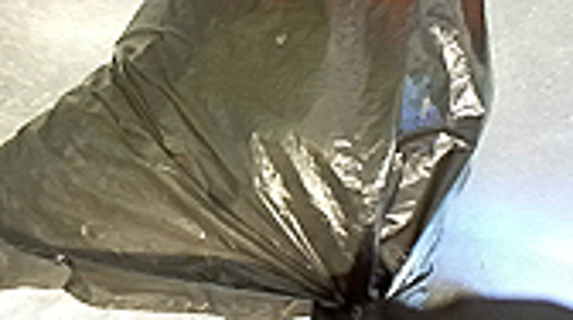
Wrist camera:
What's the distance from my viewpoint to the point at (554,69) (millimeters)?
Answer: 722mm
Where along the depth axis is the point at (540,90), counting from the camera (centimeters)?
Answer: 70.8cm
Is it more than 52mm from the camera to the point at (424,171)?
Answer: yes
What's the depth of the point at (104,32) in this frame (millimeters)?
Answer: 405mm
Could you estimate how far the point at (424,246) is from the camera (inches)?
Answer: 5.1in
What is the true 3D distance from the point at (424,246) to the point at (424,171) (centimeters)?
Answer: 3.2cm
